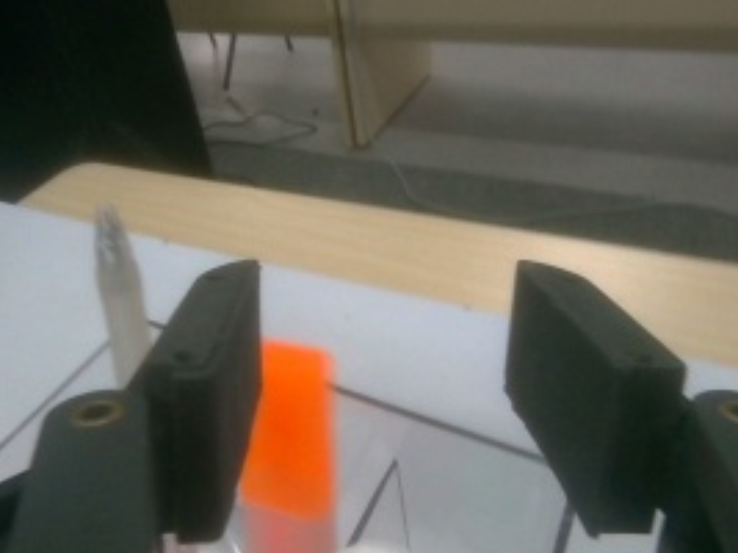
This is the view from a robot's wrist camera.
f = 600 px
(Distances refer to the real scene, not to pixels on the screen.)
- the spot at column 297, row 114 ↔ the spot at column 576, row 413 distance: 2.083 metres
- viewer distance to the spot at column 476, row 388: 0.272 metres
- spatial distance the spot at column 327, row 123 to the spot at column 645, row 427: 1.998 metres
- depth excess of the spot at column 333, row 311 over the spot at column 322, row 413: 0.179 metres
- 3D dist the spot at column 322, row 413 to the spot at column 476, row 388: 0.145 metres
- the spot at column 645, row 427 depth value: 0.072 metres
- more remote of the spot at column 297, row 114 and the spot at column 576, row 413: the spot at column 297, row 114
